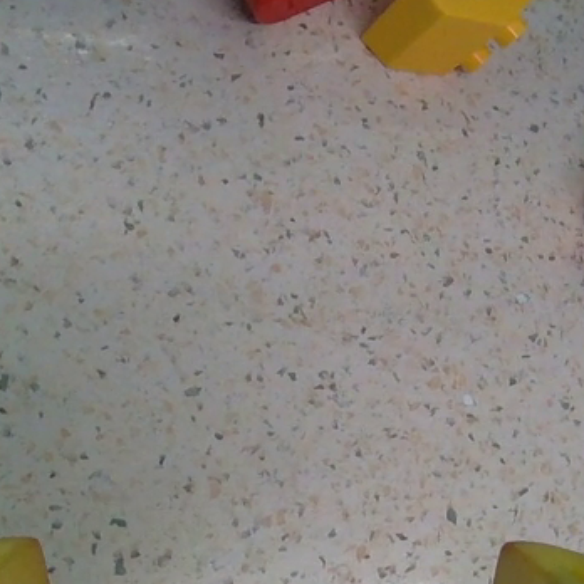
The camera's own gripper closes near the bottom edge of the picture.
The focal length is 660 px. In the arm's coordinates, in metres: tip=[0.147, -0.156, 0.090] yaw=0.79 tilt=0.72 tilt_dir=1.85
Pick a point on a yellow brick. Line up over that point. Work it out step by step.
Yellow brick: at (453, 5)
Where the gripper would land: (147, 511)
Error right in the image: about 0.076 m
Error up in the image: about 0.139 m
Image right, in the arm's axes = (cos(yaw), sin(yaw)) = (cos(0.79), sin(0.79)) = (0.704, 0.710)
Image up, in the arm's axes = (-sin(yaw), cos(yaw)) = (-0.710, 0.704)
Move = error right * image right + error up * image up = 0.076 * (0.704, 0.710) + 0.139 * (-0.710, 0.704) = (-0.045, 0.152) m
New position = tip + move = (0.147, -0.156) + (-0.045, 0.152) = (0.102, -0.004) m
Distance to move = sqrt((-0.045)^2 + 0.152^2) = 0.159 m
Lined up before moving (within 0.02 m)? 0.159 >= 0.02, so no
